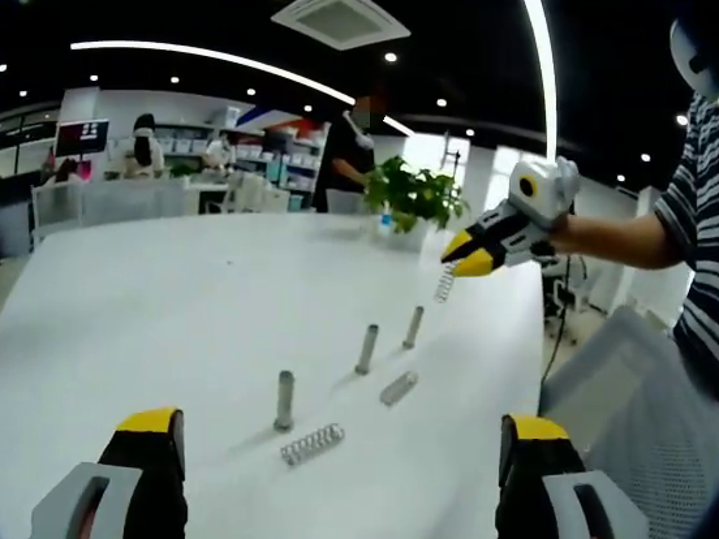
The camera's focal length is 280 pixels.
1. Find the depth of the spot at (180, 305). Give it in cm. Spell it out.
thirty-three centimetres
2. Find the depth of the spot at (392, 408). Give it in cm. Spell it out.
twenty-four centimetres
3. Find the depth of the spot at (348, 201). Give it in cm. Spell it out.
one hundred sixty-two centimetres
4. Find the depth of the spot at (481, 162). Give it in cm. Spell it out.
four hundred forty-nine centimetres
5. Find the depth of the spot at (244, 110). Give it in cm. Spell it out.
four hundred eighteen centimetres
